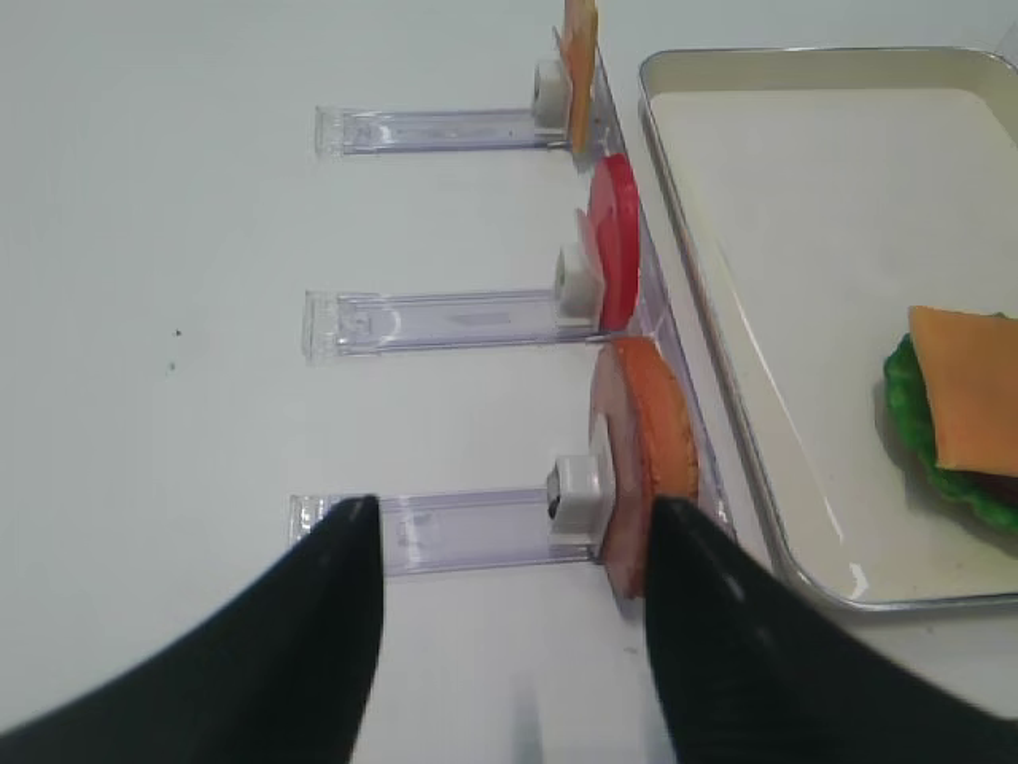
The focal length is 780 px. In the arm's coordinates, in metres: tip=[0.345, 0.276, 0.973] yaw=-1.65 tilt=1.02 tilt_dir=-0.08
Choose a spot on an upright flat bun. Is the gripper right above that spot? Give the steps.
Upright flat bun: at (643, 462)
Spot straight below the gripper: (507, 761)
Error right in the image ≈ 0.045 m
Error up in the image ≈ 0.075 m
Image right, in the arm's axes = (cos(yaw), sin(yaw)) = (cos(-1.65), sin(-1.65)) = (-0.079, -0.997)
Image up, in the arm's axes = (-sin(yaw), cos(yaw)) = (0.997, -0.079)
Move = error right × image right + error up × image up = 0.045 × (-0.079, -0.997) + 0.075 × (0.997, -0.079) = (0.071, -0.051) m
New position = tip + move = (0.345, 0.276) + (0.071, -0.051) = (0.416, 0.225) m
Length of the move = √(0.071² + (-0.051)²) = 0.087 m
Lined up (within 0.02 m)? 0.087 ≥ 0.02, so no
